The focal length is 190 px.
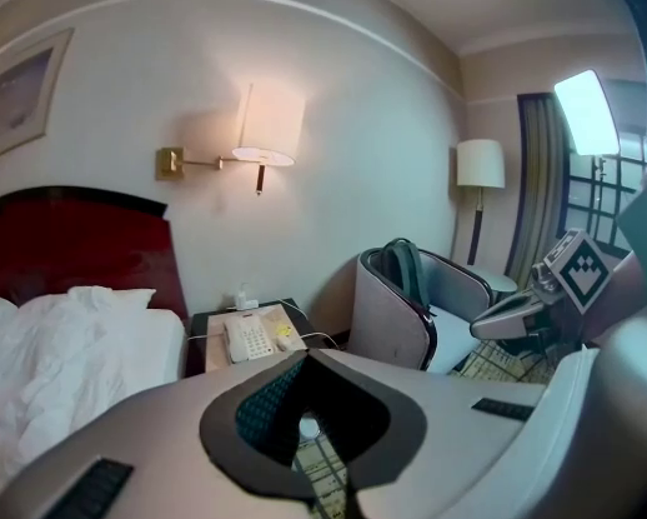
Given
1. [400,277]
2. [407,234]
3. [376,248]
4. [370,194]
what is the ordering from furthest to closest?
[407,234] → [376,248] → [370,194] → [400,277]

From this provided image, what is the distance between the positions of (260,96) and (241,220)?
20.02 inches

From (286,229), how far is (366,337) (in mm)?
727

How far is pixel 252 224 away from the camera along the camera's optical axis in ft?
2.714

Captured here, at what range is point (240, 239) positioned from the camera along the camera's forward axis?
817mm

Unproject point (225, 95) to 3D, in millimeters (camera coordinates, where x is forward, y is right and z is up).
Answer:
(589, -408, 706)

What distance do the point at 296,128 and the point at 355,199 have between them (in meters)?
0.553

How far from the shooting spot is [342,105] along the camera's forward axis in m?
0.865

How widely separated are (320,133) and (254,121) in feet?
1.447

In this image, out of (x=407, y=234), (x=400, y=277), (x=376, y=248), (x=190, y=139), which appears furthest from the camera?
(x=407, y=234)

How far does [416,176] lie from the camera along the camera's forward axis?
50.92 inches

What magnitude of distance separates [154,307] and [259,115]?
0.913 metres

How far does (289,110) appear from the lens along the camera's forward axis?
561 millimetres

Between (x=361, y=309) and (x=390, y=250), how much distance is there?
363mm

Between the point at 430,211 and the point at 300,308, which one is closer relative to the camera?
the point at 300,308

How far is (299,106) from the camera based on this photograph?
589mm

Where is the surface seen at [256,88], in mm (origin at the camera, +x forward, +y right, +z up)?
(485, -217, 588)

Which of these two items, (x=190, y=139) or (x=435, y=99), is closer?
(x=190, y=139)

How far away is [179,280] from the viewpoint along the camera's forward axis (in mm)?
718

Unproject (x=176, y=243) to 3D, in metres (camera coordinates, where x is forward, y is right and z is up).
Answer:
(0.678, -0.628, 0.067)

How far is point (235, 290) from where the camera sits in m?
0.872

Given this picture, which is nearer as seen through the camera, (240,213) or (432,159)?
(240,213)

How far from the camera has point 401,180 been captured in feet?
4.014
